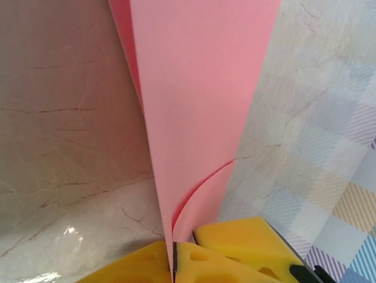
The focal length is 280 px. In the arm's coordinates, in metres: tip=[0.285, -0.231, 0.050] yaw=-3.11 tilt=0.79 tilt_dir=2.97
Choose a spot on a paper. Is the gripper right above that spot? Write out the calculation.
Paper: pixel (196, 85)
Where the gripper would land: (114, 206)
Offset right in the image ≈ 0.044 m
Offset up in the image ≈ 0.039 m
Image right, in the arm's axes = (cos(yaw), sin(yaw)) = (cos(-3.11), sin(-3.11)) = (-1.000, -0.032)
Image up, in the arm's axes = (-sin(yaw), cos(yaw)) = (0.032, -1.000)
Move = offset right × image right + offset up × image up = 0.044 × (-1.000, -0.032) + 0.039 × (0.032, -1.000) = (-0.043, -0.040) m
Goal = tip + move = (0.285, -0.231) + (-0.043, -0.040) = (0.242, -0.271) m
Distance to move = √((-0.043)² + (-0.040)²) = 0.059 m
Lined up (within 0.02 m)? 0.059 ≥ 0.02, so no
